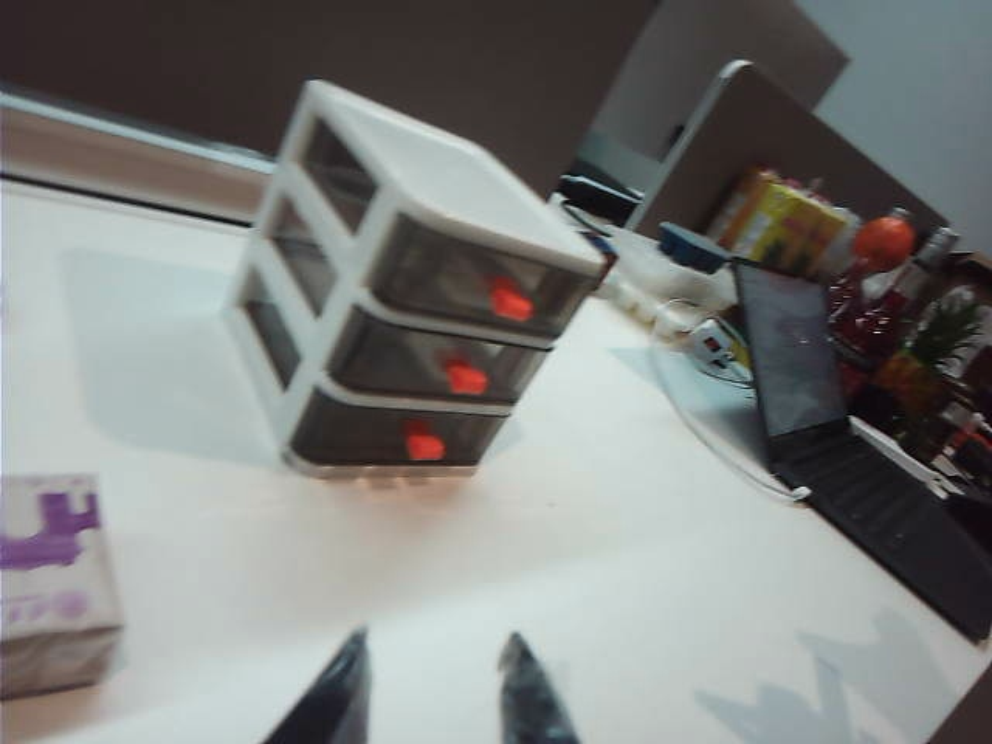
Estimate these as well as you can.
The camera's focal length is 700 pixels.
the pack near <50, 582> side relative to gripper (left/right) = left
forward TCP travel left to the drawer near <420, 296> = 25.0 centimeters
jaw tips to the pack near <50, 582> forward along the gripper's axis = 9.9 centimeters
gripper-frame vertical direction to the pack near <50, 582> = down
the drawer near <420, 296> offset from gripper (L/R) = 3.6 centimeters to the left
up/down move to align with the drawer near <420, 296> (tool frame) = 5.2 centimeters down
